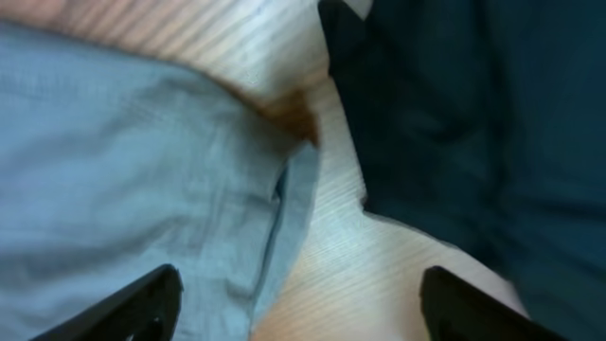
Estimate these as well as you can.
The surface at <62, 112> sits 233 millimetres from the camera.
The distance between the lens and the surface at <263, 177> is 250 millimetres.
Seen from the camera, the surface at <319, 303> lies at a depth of 309 millimetres.
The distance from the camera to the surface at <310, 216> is 265 millimetres.
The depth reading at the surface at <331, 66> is 211 millimetres.
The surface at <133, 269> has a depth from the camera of 298 millimetres.
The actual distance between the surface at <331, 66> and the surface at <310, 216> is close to 124 millimetres.
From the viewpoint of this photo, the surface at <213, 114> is 229 millimetres away.
